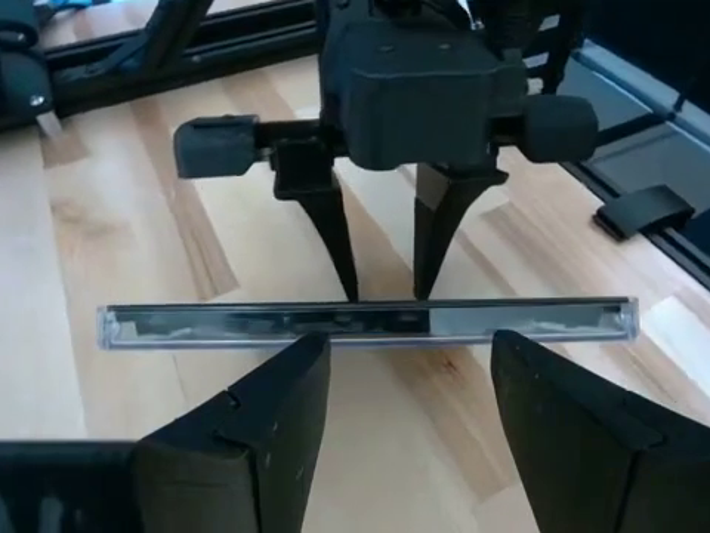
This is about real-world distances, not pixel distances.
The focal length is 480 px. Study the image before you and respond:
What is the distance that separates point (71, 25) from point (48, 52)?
0.192ft

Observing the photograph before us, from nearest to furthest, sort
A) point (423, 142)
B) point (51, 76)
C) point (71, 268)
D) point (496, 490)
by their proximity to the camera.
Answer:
point (423, 142) → point (496, 490) → point (71, 268) → point (51, 76)

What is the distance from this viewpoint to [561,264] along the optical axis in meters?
0.265

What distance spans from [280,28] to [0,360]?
1.049ft

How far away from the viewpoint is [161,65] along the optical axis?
37.0 centimetres

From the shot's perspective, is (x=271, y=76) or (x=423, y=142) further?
(x=271, y=76)

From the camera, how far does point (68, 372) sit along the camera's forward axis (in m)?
0.229

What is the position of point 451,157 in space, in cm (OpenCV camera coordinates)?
(3.1, -3.5, 15.4)

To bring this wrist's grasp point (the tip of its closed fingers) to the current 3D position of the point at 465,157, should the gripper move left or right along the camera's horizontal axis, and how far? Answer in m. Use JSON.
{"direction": "right", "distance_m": 0.022}

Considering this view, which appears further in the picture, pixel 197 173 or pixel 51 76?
pixel 51 76

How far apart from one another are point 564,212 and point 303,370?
254 millimetres

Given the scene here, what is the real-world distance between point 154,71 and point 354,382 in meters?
0.291

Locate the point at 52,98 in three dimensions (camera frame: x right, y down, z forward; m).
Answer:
(-0.210, -0.116, 0.338)

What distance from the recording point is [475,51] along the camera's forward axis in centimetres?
15.3

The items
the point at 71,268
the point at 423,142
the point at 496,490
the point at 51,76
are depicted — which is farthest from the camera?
the point at 51,76

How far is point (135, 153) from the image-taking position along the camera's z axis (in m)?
0.330

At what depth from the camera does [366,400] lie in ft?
0.713

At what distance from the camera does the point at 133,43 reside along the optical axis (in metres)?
0.367

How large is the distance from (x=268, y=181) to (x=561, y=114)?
184mm

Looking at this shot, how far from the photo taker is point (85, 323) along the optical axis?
246 mm

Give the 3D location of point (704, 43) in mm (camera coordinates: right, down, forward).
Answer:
(1049, -667, 1391)

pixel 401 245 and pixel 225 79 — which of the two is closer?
pixel 401 245

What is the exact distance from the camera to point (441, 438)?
0.674 ft

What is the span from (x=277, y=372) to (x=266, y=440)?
20 millimetres

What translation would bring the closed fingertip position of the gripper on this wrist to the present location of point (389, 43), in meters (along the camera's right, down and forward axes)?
(-0.002, -0.093, 0.048)

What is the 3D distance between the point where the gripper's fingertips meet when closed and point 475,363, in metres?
0.130

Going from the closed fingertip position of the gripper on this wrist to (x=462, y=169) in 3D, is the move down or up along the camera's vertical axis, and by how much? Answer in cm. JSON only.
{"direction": "up", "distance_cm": 6.2}
